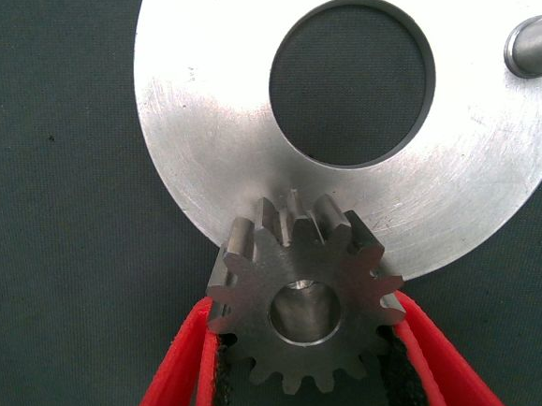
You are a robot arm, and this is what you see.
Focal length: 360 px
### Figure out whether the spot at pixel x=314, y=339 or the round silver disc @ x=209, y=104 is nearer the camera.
Pretty sure it's the spot at pixel x=314, y=339.

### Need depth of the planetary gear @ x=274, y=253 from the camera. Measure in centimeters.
Depth: 7.2 centimeters.

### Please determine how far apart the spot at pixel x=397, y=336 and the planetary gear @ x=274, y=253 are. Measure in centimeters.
Approximately 3.1 centimeters.

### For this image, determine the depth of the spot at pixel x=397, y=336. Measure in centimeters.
Its depth is about 7.4 centimeters.

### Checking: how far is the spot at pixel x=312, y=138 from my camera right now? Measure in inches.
The spot at pixel x=312, y=138 sits about 4.9 inches away.

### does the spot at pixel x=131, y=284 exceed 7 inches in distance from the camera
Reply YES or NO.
NO

